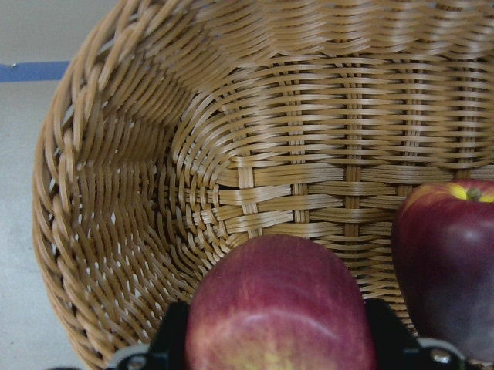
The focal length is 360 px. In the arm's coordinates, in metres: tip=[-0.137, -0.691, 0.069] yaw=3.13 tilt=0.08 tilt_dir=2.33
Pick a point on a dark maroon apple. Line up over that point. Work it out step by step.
Dark maroon apple: pixel (279, 306)
Spot straight below the gripper: (262, 261)
Gap right in the image ≈ -0.004 m
Gap up in the image ≈ 0.029 m (as if seen from straight overhead; perspective puts the point's pixel below the landing spot)
Image right, in the arm's axes = (cos(yaw), sin(yaw)) = (cos(3.13), sin(3.13)) = (-1.000, 0.012)
Image up, in the arm's axes = (-sin(yaw), cos(yaw)) = (-0.012, -1.000)
Move = gap right × image right + gap up × image up = -0.004 × (-1.000, 0.012) + 0.029 × (-0.012, -1.000) = (0.004, -0.029) m
New position = tip + move = (-0.137, -0.691) + (0.004, -0.029) = (-0.133, -0.720) m
Distance to move = √(0.004² + (-0.029)²) = 0.029 m
Lined up before the move (within 0.02 m)? 0.029 ≥ 0.02, so no
